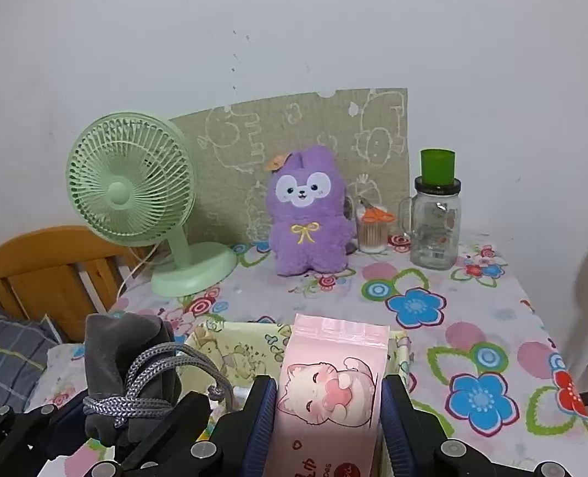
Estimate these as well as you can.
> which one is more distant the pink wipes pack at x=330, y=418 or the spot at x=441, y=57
The spot at x=441, y=57.
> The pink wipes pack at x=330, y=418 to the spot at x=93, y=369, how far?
3.6 inches.
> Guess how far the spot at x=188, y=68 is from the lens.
22.7 inches.
